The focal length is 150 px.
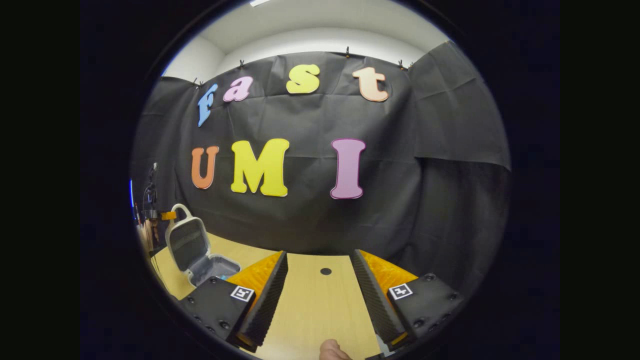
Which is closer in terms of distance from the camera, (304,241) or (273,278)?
(273,278)

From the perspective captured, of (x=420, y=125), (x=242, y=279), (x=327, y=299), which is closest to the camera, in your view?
(x=242, y=279)

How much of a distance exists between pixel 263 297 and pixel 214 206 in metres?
0.903

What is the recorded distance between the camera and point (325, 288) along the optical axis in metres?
0.469

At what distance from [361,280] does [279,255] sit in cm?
8.1

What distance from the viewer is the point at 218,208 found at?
733 millimetres

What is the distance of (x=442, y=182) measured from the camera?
21.91 inches

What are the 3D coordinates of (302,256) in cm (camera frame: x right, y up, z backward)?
(-9.1, -36.6, -68.8)

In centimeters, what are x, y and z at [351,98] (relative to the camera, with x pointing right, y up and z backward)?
(16.0, 54.1, -61.3)

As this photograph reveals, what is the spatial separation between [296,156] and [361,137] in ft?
1.069

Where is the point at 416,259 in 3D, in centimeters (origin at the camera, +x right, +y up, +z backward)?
(56.6, -45.4, -65.6)

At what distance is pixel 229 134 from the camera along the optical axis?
0.654 m

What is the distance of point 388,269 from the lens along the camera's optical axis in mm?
97

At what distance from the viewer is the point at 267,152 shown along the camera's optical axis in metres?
0.675

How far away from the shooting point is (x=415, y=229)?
0.720 metres

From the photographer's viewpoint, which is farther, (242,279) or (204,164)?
(204,164)

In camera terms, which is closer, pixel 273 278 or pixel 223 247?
pixel 273 278

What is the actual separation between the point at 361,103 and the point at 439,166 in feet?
1.790

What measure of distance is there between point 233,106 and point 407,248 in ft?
4.702

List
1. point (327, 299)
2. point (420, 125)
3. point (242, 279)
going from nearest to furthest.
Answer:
1. point (242, 279)
2. point (327, 299)
3. point (420, 125)

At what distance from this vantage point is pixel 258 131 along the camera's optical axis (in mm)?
654

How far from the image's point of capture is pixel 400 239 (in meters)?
0.751

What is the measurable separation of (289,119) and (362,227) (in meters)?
0.715
